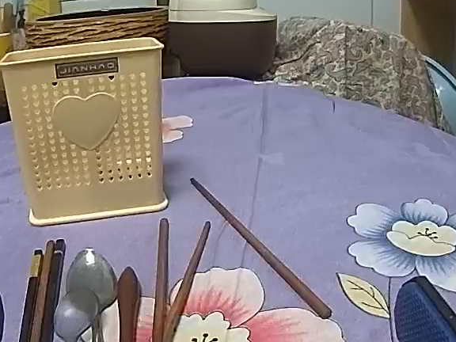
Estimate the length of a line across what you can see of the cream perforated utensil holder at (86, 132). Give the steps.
Real size ≈ 13.0 cm
Edges: (15, 140), (161, 121)
Size in pixels = sqrt((161 - 15)^2 + (140 - 121)^2) = 147 px
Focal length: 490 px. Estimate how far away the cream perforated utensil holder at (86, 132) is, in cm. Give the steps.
Depth = focal length * real size / size in pixels = 490 * 13.0 / 147 = 43.3 cm
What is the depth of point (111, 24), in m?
1.05
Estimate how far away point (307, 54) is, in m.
1.04
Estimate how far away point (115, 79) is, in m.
0.41
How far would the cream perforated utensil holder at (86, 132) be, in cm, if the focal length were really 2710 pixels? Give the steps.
Depth = focal length * real size / size in pixels = 2710 * 13.0 / 147 = 239.7 cm
